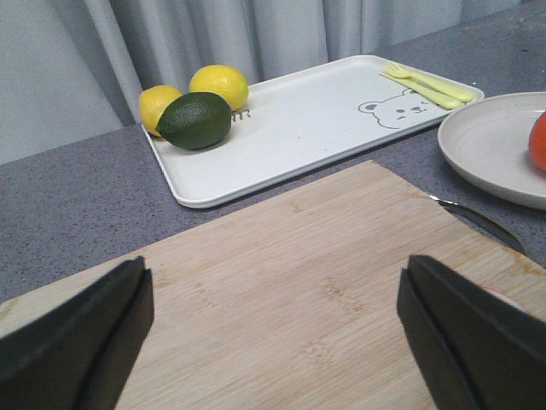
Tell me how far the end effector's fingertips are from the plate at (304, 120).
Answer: Approximately 42.2 cm.
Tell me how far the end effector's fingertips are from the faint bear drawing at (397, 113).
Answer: Approximately 43.1 cm.
